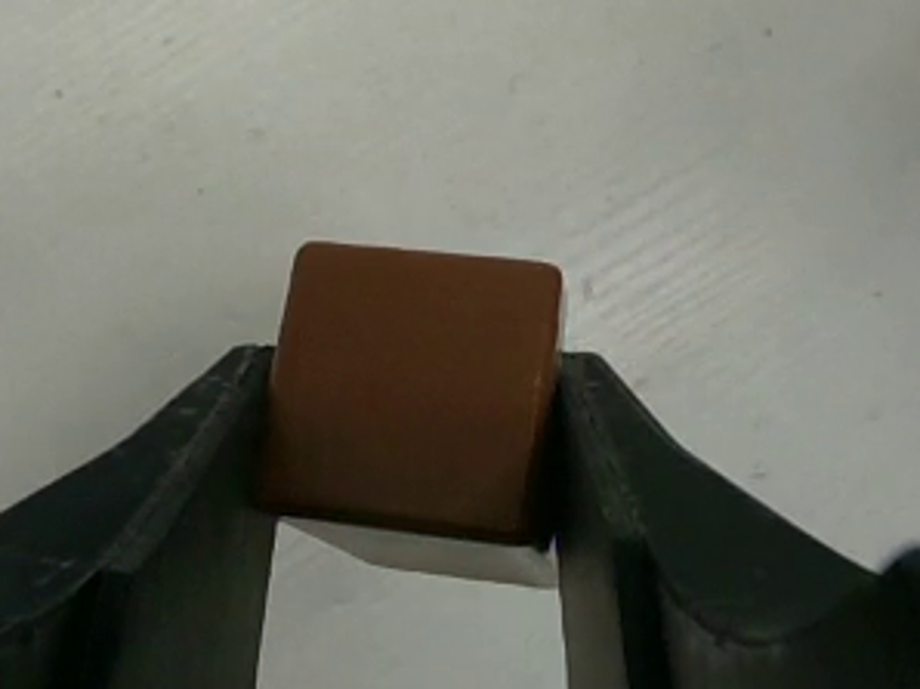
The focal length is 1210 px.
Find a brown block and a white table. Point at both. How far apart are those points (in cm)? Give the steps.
Brown block: at (418, 378), depth ≈ 13.4 cm
White table: at (853, 10), depth ≈ 28.3 cm
Difference across the image ≈ 11.8 cm
Depth difference = 28.3 - 13.4 = 14.9 cm
Distance = √(difference across the image² + depth difference²) = √(11.8² + 14.9²) = 19.0 cm
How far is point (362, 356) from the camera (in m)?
0.135
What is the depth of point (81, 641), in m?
0.081
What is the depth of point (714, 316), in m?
0.275
